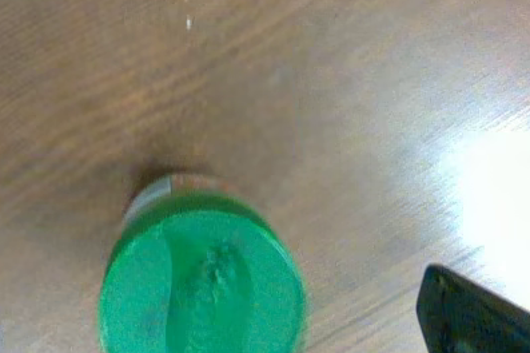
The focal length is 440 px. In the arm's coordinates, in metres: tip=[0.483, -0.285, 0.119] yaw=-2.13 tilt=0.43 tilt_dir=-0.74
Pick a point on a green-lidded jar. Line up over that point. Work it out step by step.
Green-lidded jar: pixel (202, 317)
Spot straight below the gripper: (196, 247)
Offset right in the picture ≈ 0.002 m
Offset up in the picture ≈ -0.021 m
Picture right, in the arm's axes = (cos(yaw), sin(yaw)) = (cos(-2.13), sin(-2.13)) = (-0.531, -0.848)
Picture up, in the arm's axes = (-sin(yaw), cos(yaw)) = (0.848, -0.531)
Move = offset right × picture right + offset up × picture up = 0.002 × (-0.531, -0.848) + (-0.021) × (0.848, -0.531) = (-0.019, 0.009) m
Goal = tip + move = (0.483, -0.285) + (-0.019, 0.009) = (0.464, -0.276) m
Length of the move = √((-0.019)² + 0.009²) = 0.021 m
Lined up before the move (within 0.02 m)? 0.021 ≥ 0.02, so no
